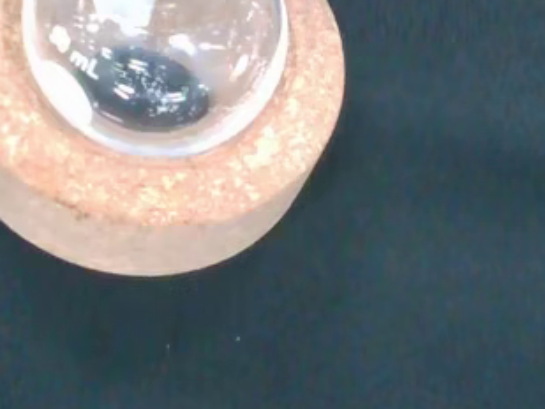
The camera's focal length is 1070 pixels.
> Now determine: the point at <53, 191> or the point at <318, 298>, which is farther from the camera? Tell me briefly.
Probably the point at <318, 298>.
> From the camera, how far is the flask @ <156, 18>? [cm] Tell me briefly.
Estimated at 19.7 centimeters.
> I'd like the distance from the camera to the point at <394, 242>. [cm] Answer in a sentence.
It's roughly 24.5 centimeters from the lens.
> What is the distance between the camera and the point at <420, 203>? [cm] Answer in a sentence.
The point at <420, 203> sits about 25.0 centimeters away.
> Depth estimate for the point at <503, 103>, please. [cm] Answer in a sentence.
I'd estimate 26.7 centimeters.
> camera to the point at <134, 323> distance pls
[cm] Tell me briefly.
Roughly 22.4 centimeters from the viewpoint.
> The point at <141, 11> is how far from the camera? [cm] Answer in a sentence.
The depth is 19.7 centimeters.
